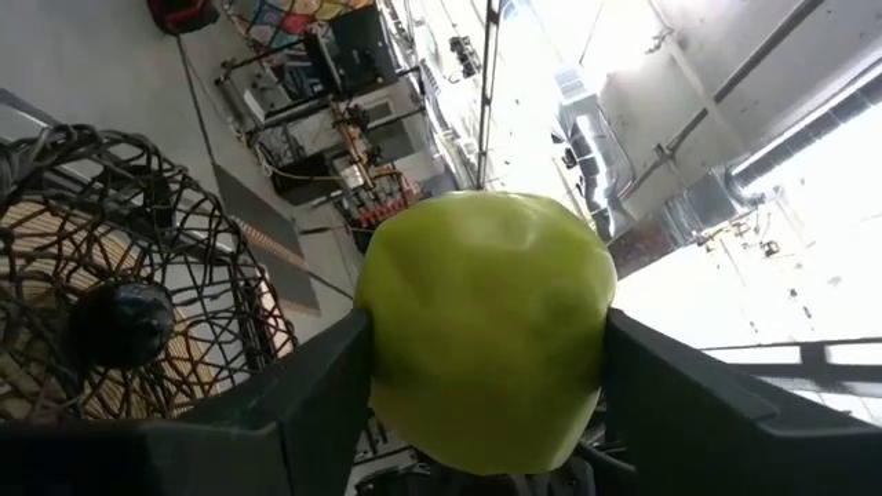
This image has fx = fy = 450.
Q1. Planning a pinch grasp on the yellow-green fruit: how wide is it?
[1] 5cm
[2] 9cm
[3] 3cm
[4] 2cm
A1. 1

